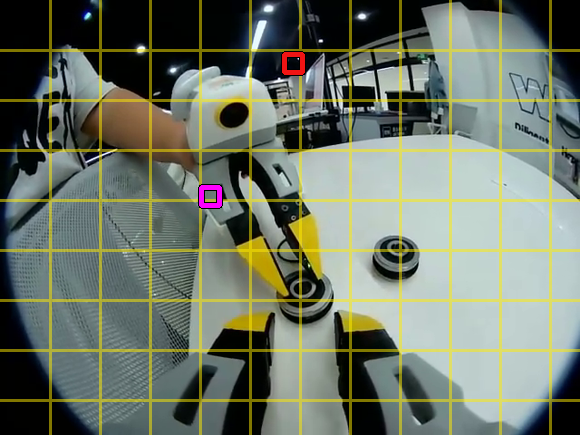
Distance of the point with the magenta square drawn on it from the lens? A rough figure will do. 0.14 m.
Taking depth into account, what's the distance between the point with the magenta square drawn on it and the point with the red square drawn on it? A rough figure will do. 5.14 m.
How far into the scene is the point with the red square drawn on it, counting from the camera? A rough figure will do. 3.49 m.
